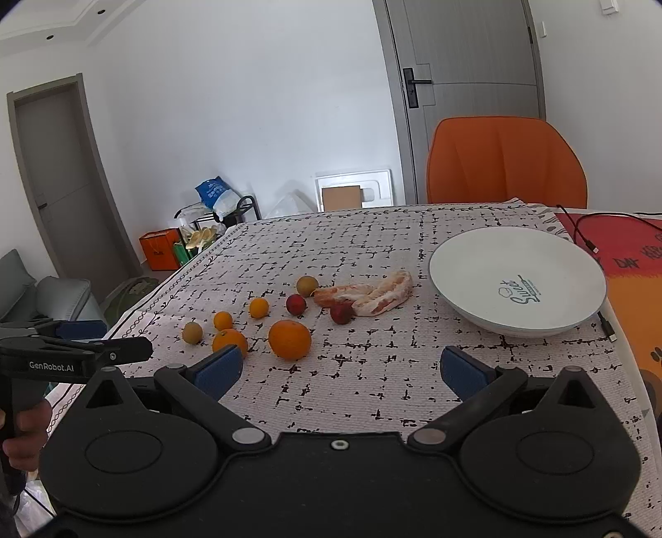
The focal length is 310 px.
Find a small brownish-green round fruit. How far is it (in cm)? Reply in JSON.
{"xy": [306, 284], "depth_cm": 38.1}
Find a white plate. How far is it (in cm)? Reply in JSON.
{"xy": [513, 281], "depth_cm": 32.3}
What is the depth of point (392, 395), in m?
0.24
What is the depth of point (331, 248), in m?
0.49
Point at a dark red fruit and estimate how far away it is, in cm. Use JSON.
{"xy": [295, 303], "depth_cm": 35.1}
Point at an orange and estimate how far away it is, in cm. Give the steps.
Position in the image: (290, 340)
Edge pixels: (283, 358), (295, 321)
Size in pixels = sqrt((295 - 283)^2 + (358 - 321)^2) = 39 px
Physical size: about 3.8 cm
Distance = focal length * physical size / size in pixels = 310 * 3.8 / 39 = 30.2 cm
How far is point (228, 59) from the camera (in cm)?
154.1
